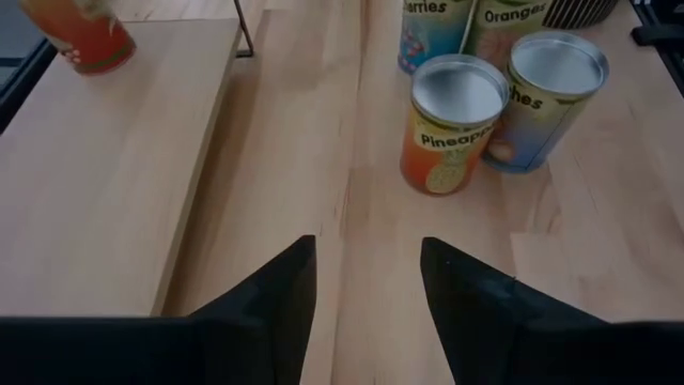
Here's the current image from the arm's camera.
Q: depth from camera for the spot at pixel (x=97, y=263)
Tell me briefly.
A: 25.0 cm or so.
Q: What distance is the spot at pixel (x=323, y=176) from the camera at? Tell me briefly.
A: About 33.2 cm from the camera.
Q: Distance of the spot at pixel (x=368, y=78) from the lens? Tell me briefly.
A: Around 39.5 cm.
